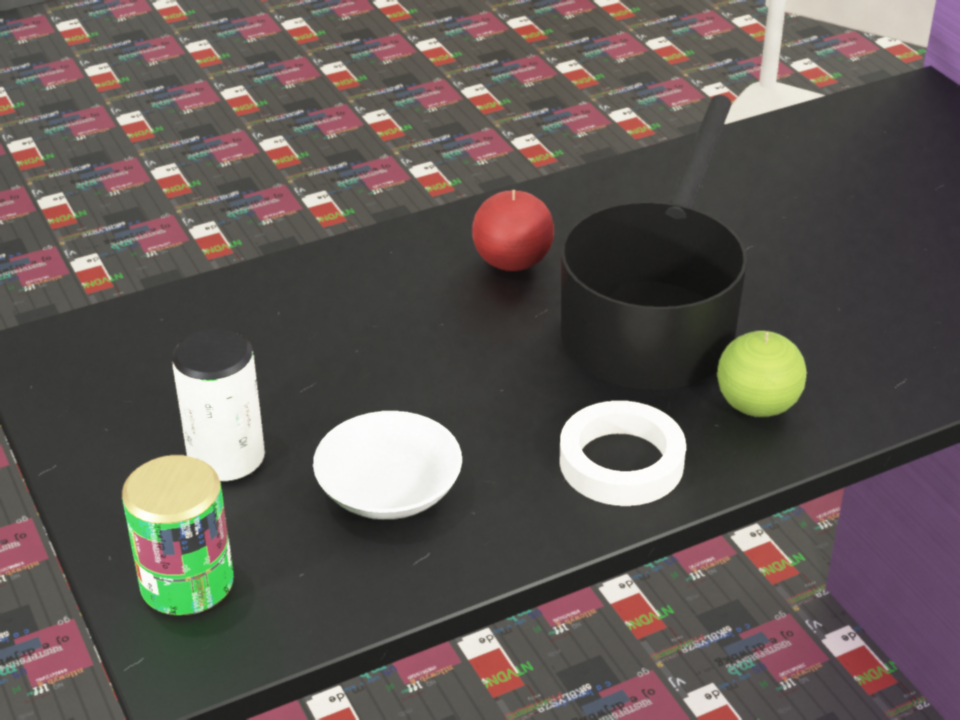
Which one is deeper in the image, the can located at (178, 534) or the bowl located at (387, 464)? The bowl.
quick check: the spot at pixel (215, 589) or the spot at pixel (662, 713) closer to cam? The spot at pixel (215, 589).
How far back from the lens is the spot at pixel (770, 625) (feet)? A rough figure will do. 8 feet.
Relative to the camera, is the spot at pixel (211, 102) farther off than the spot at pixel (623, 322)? Yep.
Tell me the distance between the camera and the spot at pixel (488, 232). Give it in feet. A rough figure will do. 5 feet.
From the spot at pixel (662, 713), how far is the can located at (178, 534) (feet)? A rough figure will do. 4 feet.
